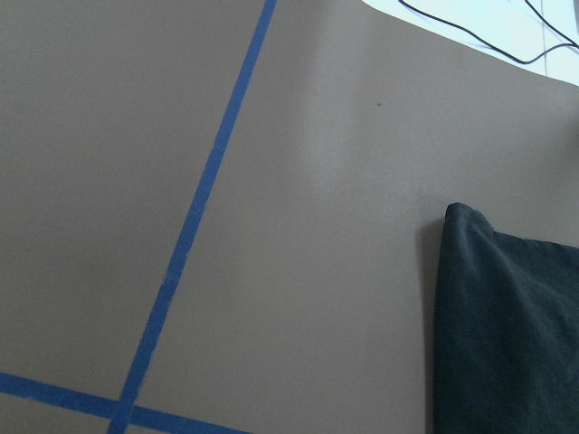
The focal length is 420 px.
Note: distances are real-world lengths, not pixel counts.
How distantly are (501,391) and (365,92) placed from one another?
10.27 inches

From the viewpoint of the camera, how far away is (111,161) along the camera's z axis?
11.57 inches

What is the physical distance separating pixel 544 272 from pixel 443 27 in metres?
0.410

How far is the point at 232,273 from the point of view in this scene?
0.287 metres

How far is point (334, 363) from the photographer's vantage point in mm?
282

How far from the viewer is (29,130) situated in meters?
0.287

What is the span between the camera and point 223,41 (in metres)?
0.357

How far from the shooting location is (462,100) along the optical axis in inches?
15.94

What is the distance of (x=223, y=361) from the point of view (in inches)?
10.45

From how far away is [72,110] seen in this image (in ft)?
0.986

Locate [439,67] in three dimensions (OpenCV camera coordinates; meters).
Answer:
(0.147, -0.150, 0.413)

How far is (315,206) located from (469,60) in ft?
0.811

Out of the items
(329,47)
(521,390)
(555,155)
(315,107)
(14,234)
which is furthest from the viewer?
(555,155)

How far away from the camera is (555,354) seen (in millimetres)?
315

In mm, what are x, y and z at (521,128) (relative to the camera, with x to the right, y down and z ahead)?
(227, -89, 411)

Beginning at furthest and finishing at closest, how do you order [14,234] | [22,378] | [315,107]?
[315,107] → [14,234] → [22,378]

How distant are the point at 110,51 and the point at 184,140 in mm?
94

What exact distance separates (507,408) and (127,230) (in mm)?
286

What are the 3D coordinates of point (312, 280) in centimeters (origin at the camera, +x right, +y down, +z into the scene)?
(1.6, 4.4, 30.0)

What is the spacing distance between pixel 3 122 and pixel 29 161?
35 mm

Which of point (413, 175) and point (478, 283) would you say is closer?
point (478, 283)
